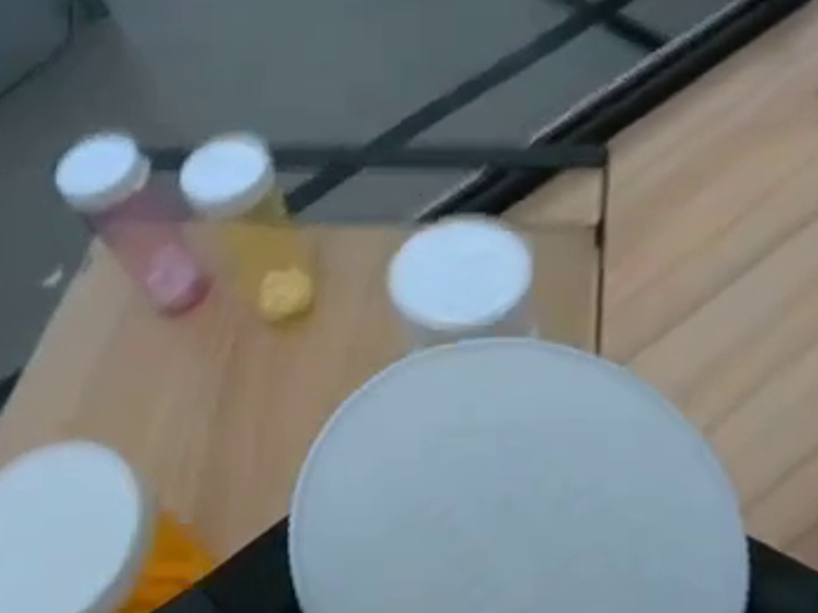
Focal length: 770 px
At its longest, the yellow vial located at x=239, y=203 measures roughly 62 mm.
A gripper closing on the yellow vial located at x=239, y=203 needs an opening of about 24 mm.
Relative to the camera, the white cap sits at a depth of 73 mm.
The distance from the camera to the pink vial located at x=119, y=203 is 230 mm.
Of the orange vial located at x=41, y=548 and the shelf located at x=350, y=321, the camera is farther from the shelf.
